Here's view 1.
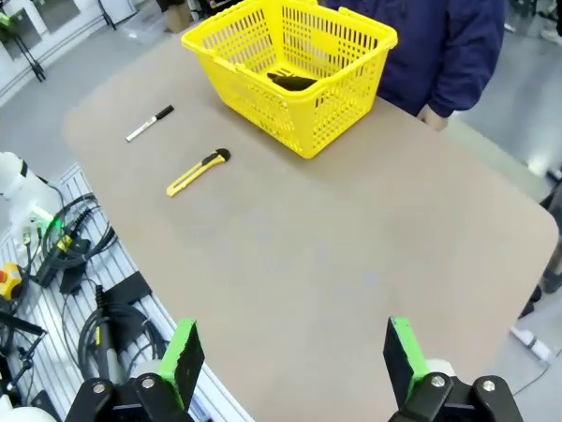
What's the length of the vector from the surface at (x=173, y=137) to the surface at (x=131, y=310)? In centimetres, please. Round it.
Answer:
Roughly 39 cm
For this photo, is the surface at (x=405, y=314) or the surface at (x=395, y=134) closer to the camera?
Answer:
The surface at (x=405, y=314)
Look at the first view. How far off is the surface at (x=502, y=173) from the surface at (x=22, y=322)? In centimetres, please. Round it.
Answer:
Roughly 208 cm
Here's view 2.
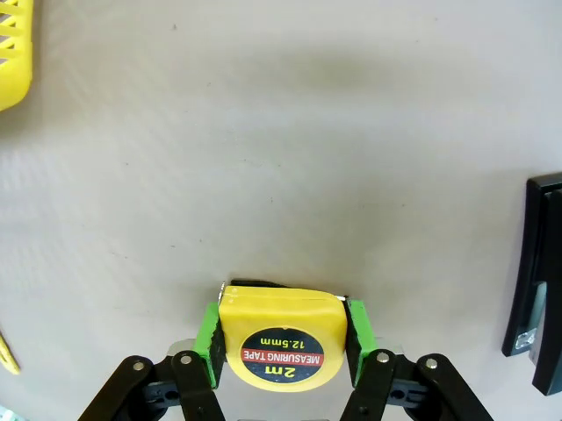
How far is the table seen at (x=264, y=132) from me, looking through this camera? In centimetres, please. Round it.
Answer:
Roughly 13 cm
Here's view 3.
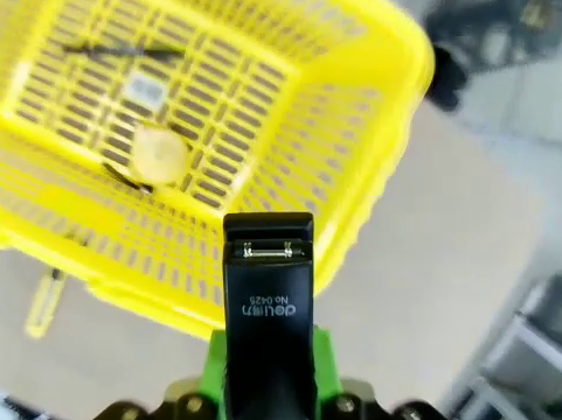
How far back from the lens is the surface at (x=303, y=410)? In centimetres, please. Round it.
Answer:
Roughly 12 cm
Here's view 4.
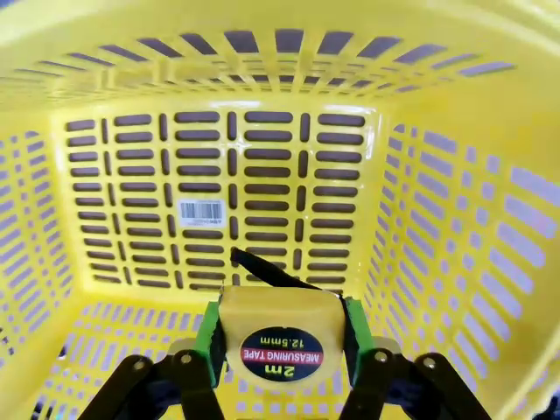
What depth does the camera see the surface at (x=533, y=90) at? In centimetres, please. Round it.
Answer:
Roughly 7 cm
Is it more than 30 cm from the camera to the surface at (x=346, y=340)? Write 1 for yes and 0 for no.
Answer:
0
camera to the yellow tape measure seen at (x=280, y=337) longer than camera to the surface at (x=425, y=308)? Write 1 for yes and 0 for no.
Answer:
0
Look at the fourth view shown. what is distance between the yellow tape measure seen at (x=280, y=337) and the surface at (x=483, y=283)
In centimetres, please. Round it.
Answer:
Roughly 9 cm
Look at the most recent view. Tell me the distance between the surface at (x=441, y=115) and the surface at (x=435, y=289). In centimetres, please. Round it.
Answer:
Roughly 9 cm
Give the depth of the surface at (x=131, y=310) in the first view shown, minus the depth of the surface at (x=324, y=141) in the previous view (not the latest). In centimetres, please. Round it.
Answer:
32 cm
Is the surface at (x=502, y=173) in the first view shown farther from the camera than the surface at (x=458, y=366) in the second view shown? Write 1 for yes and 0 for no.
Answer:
1
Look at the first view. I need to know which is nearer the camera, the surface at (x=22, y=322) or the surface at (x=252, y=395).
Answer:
The surface at (x=252, y=395)
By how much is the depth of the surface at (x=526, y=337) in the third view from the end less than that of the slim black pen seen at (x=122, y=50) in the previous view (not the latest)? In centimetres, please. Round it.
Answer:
24 cm
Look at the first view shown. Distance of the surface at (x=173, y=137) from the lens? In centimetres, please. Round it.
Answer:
Roughly 72 cm
